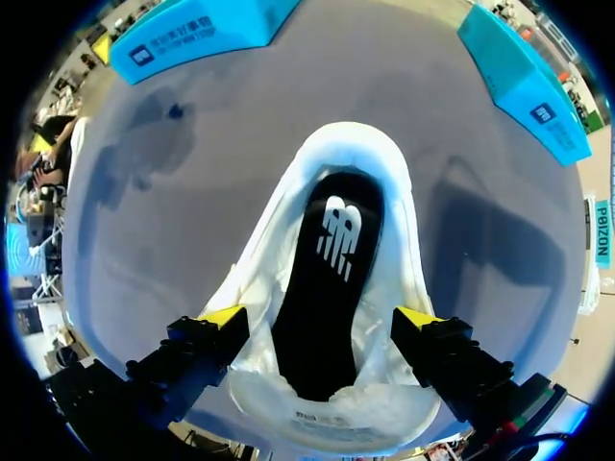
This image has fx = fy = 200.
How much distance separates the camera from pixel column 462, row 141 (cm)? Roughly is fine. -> That's 20 centimetres.
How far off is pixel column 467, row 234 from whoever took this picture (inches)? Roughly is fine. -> About 8 inches.
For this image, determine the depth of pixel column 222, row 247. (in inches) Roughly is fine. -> It's 7 inches away.
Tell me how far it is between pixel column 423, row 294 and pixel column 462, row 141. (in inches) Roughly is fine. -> Close to 9 inches.
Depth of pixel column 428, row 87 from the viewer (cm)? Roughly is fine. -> Roughly 20 centimetres from the viewpoint.
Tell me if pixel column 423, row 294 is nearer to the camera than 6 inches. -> Yes
